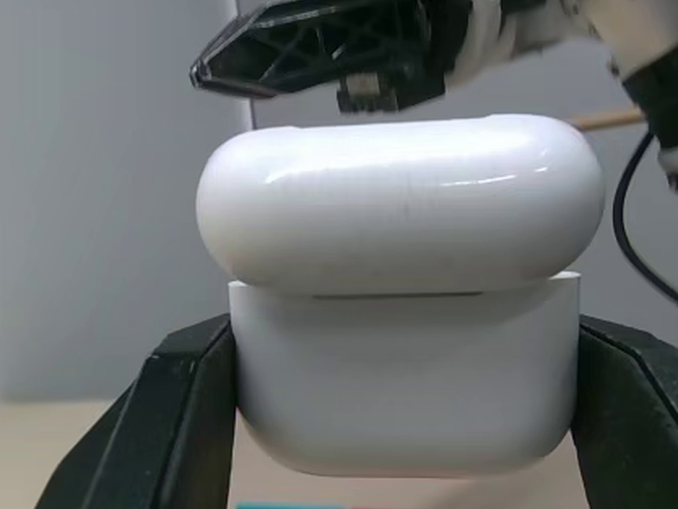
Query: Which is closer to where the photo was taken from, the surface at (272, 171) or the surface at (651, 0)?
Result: surface at (272, 171)
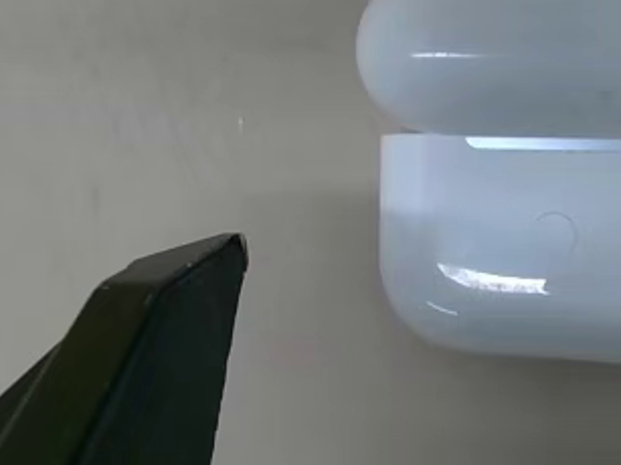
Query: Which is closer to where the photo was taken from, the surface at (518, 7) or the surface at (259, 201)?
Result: surface at (518, 7)
